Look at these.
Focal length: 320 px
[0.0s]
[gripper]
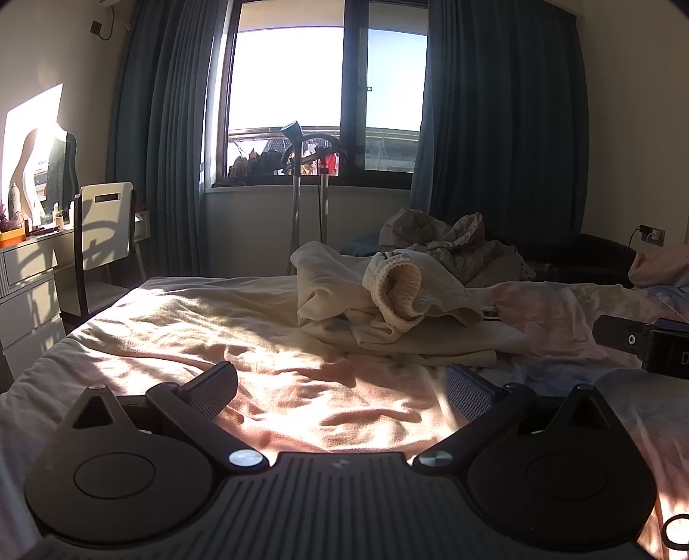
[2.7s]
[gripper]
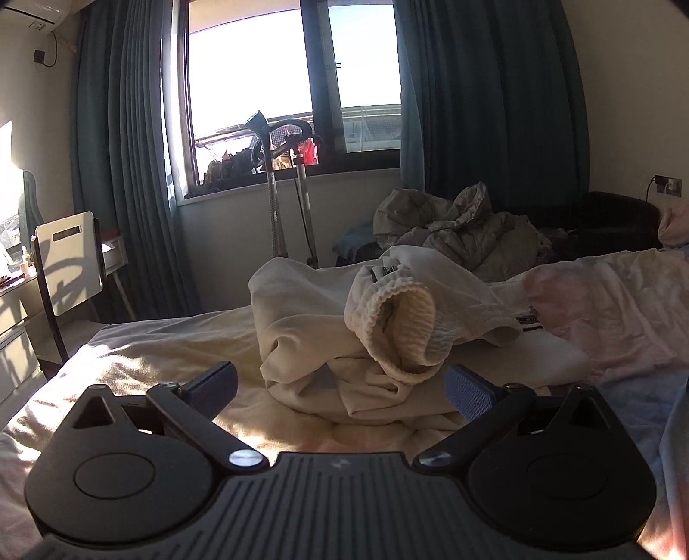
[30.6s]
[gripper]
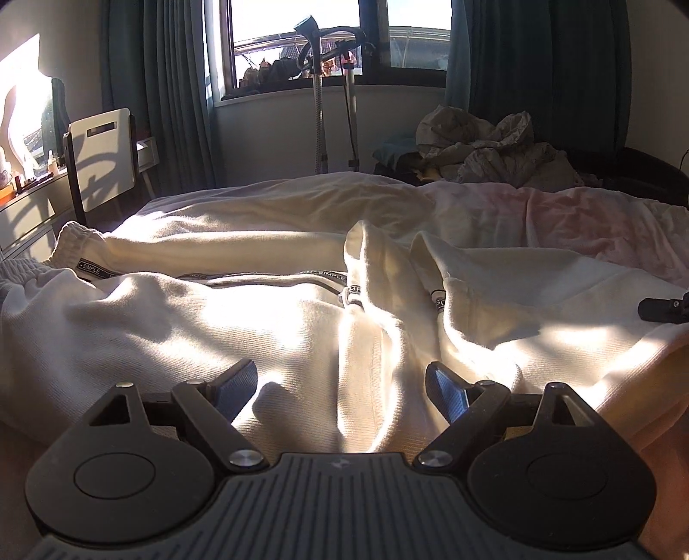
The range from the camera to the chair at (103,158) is 88 centimeters.
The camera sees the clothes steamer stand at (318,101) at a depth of 111 centimeters.
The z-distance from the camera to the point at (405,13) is 123 centimeters.
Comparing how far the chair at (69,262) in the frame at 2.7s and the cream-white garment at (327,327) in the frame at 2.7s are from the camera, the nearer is the cream-white garment.
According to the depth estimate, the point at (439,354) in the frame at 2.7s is 28 centimeters from the camera.
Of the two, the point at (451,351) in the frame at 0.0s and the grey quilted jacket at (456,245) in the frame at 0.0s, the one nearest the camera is the point at (451,351) in the frame at 0.0s.
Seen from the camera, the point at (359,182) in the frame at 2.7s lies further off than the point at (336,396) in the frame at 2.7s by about 124 centimeters.
